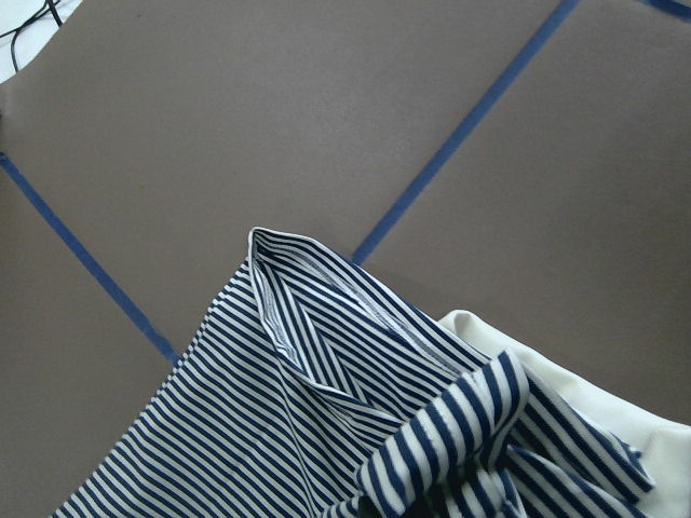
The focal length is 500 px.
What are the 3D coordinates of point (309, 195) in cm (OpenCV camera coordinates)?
(-2.7, -4.5, 36.3)

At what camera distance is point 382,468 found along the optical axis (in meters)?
0.213

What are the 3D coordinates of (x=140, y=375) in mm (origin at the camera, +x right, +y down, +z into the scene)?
(-150, 86, 365)

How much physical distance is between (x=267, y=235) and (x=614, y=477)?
9.66 inches

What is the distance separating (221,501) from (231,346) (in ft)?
0.316

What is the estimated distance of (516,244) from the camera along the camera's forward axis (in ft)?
1.021

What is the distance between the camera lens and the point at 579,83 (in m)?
0.326

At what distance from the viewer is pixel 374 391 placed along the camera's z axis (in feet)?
0.993

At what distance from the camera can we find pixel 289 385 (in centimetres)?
31.4

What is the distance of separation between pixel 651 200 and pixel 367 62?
0.714 ft

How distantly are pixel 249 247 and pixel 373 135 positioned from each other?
0.120 meters

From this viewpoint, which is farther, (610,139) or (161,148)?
(161,148)

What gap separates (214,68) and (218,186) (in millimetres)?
110

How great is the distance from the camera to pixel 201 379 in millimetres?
336

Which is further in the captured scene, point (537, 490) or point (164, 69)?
point (164, 69)

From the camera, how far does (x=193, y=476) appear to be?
0.326 m

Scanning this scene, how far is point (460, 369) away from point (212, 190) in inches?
9.08

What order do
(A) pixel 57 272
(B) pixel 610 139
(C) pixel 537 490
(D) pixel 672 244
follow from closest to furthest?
(C) pixel 537 490
(D) pixel 672 244
(B) pixel 610 139
(A) pixel 57 272

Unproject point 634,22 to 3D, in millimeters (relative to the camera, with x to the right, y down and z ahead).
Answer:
(189, -155, 326)

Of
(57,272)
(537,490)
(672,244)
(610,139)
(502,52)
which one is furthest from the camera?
(57,272)

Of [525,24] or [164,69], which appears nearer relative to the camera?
[525,24]

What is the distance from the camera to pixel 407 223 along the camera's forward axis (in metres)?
0.335

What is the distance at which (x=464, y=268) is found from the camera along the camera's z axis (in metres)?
0.316
